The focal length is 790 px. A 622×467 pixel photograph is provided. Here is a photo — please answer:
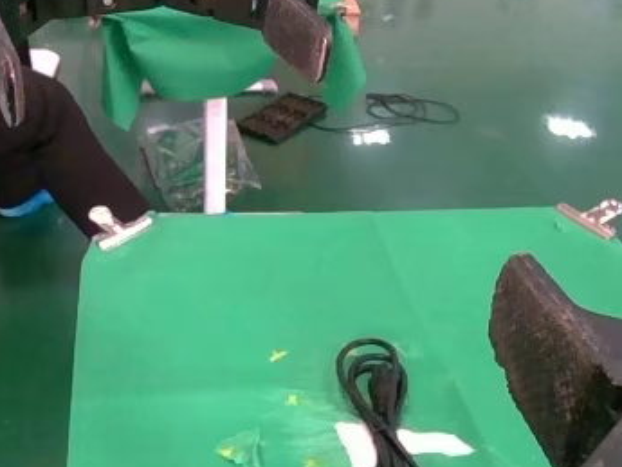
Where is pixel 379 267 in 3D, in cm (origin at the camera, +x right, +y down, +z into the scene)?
(7.0, 3.7, 86.4)

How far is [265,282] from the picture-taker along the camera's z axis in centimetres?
82.5

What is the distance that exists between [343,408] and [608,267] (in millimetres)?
379

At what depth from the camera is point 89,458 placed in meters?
0.613

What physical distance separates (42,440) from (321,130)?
1436mm

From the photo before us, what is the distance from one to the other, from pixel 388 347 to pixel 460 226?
0.261 meters

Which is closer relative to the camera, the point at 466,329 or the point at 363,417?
the point at 363,417

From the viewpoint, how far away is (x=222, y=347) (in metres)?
0.735

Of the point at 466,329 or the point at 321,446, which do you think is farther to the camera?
the point at 466,329

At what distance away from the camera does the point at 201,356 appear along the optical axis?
0.723 metres

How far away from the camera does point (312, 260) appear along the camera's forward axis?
33.89 inches

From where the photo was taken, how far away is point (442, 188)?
2366mm

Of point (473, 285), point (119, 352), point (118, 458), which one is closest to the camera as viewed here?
point (118, 458)

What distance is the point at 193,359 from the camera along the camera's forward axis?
2.360ft

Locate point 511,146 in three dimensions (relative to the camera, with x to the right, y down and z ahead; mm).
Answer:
(611, -271, 2585)

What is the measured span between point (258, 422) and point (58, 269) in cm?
135.5

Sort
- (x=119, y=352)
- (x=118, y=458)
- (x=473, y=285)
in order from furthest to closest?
1. (x=473, y=285)
2. (x=119, y=352)
3. (x=118, y=458)

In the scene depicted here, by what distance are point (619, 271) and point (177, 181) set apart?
61.99 inches

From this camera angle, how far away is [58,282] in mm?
1855

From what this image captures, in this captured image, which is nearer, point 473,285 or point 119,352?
point 119,352

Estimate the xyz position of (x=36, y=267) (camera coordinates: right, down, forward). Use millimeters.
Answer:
(-684, 86, 1889)

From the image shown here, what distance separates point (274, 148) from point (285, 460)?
6.168ft

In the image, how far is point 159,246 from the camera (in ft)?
2.817
